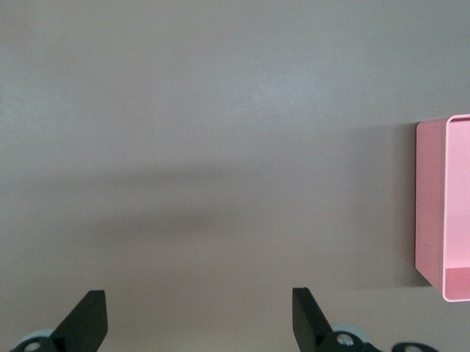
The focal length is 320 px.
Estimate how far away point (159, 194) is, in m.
0.638
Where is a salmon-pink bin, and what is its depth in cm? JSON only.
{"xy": [453, 241], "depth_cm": 63.0}
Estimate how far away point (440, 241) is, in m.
0.551
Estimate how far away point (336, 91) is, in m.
0.594
